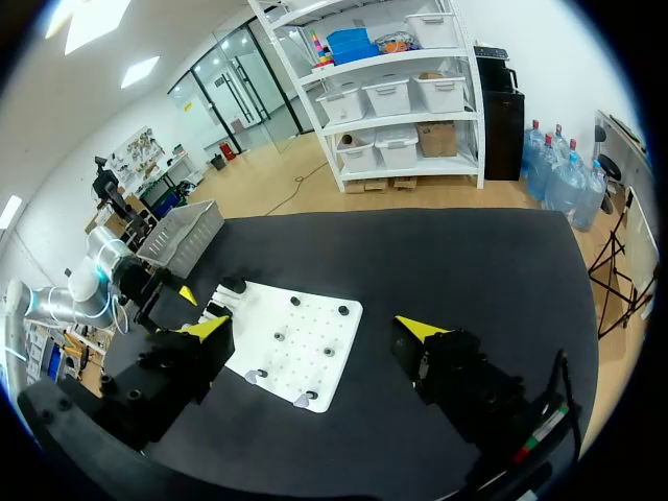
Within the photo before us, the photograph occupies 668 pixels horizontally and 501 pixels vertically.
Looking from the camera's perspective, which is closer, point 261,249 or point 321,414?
point 321,414

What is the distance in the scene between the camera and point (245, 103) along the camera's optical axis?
325.5 cm

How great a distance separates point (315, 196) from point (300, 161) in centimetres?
96.6

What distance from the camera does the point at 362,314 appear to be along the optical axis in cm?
28.2

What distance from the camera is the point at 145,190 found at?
2931 millimetres

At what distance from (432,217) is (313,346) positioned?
11.04 inches

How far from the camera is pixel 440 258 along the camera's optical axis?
11.37 inches

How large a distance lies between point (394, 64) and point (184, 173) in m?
4.36

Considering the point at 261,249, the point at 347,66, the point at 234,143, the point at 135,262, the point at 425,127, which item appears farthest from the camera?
the point at 234,143

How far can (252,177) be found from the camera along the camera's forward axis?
9.546ft

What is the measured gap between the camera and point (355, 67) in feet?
3.33

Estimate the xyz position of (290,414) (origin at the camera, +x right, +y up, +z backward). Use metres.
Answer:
(-0.038, -0.217, -0.216)

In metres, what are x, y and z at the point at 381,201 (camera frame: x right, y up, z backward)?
(0.457, 0.314, -1.604)

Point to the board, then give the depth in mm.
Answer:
(287,346), 284 mm

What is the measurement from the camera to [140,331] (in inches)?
16.89

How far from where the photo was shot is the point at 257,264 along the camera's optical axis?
43.2cm

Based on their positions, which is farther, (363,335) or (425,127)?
(425,127)

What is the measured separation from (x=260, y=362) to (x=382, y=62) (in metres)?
1.48
